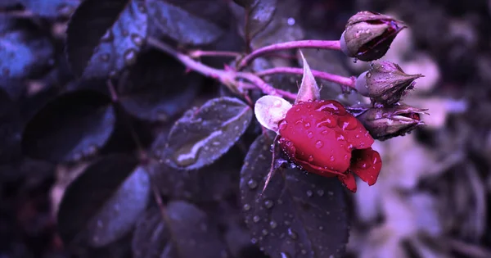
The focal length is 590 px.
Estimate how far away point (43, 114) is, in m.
0.207
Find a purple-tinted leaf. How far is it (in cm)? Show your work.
Location: (205, 133)
Endpoints: (164, 162), (246, 105)
Apparent size = sqrt((246 - 164)^2 + (162 - 105)^2) = 100 px
Physical size ≈ 3.2 cm
Distance = focal length * physical size / apparent size = 590 * 3.2 / 100 = 18.9 cm
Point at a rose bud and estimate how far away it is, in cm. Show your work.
Location: (320, 133)
Endpoints: (263, 96), (377, 176)
Apparent size = sqrt((377 - 263)^2 + (176 - 96)^2) = 139 px
Physical size ≈ 3.7 cm
Distance = focal length * physical size / apparent size = 590 * 3.7 / 139 = 15.7 cm
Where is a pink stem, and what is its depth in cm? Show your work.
Location: (290, 47)
Endpoints: (242, 58), (338, 40)
Apparent size = sqrt((338 - 242)^2 + (58 - 40)^2) = 98 px
Physical size ≈ 2.8 cm
Distance = focal length * physical size / apparent size = 590 * 2.8 / 98 = 16.9 cm
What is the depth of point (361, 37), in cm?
15.7
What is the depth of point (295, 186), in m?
0.182
